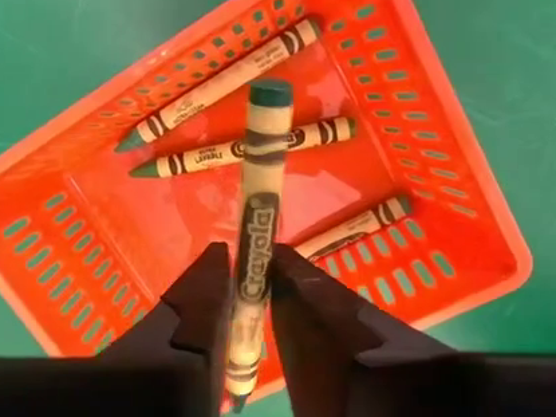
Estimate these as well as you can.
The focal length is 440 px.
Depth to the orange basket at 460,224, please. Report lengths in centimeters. I'd say 15.5 cm.
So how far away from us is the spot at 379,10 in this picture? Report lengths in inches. It's 4.7 in away.
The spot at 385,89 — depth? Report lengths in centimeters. Maybe 14.7 cm.
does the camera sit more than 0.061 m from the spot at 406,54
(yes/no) Yes.
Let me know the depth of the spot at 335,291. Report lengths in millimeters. Somewhere near 82 mm.
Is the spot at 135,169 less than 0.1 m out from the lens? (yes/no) No.
